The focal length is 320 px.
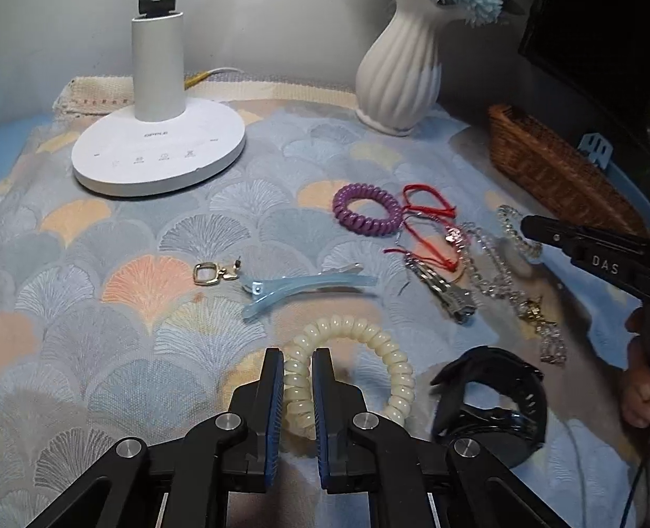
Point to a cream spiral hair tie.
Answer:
(381, 361)

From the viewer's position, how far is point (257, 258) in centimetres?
18.9

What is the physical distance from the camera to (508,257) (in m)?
0.25

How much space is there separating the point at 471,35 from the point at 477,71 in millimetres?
64

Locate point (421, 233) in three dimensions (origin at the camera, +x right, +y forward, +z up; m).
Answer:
(0.074, 0.238, 0.023)

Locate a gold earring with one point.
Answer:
[210,275]

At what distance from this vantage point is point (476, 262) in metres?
0.23

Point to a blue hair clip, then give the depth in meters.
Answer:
[307, 284], 0.175 meters

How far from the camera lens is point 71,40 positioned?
23.5 cm

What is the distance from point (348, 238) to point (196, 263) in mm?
100

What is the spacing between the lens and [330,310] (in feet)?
0.58

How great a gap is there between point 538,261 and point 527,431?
0.663 feet

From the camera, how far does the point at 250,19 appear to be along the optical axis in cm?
30.6

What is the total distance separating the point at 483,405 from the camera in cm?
15.4

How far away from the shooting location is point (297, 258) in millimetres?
196

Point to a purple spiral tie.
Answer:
[366,207]

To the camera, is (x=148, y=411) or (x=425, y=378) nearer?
(x=148, y=411)

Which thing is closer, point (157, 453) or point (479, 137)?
point (157, 453)

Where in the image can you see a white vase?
(399,72)

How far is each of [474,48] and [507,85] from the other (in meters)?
0.10

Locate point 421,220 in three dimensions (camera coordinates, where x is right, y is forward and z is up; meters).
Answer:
(0.077, 0.249, 0.034)

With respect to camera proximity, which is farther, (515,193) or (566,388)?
(515,193)

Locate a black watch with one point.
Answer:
(497, 404)
